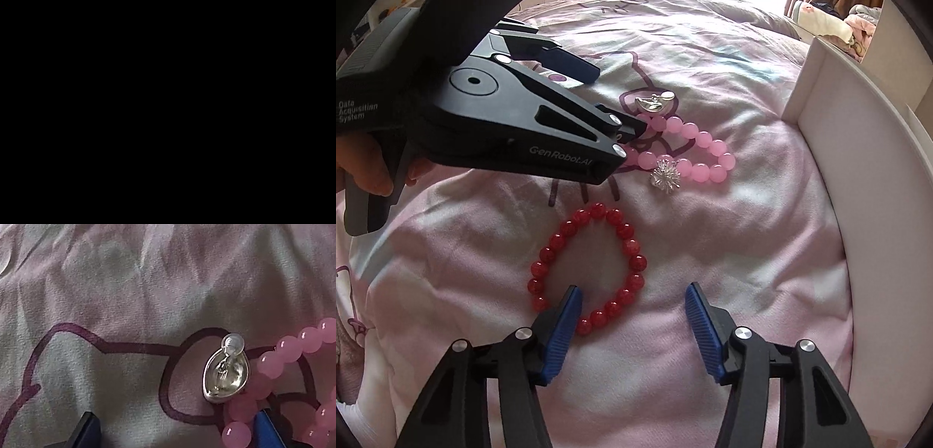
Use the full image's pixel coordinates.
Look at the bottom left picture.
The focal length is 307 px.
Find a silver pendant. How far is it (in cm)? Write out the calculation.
Pixel: (225, 378)
Endpoints: (211, 403), (243, 338)
Size in pixels = sqrt((243 - 211)**2 + (403 - 338)**2) = 72 px
Actual size ~ 3.0 cm
Depth = focal length * actual size / size in pixels = 307 * 3.0 / 72 = 12.8 cm
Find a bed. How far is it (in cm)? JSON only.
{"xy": [21, 246], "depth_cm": 18.6}
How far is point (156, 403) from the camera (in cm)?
12.3
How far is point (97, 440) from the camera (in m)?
0.110
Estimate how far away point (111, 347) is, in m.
0.136
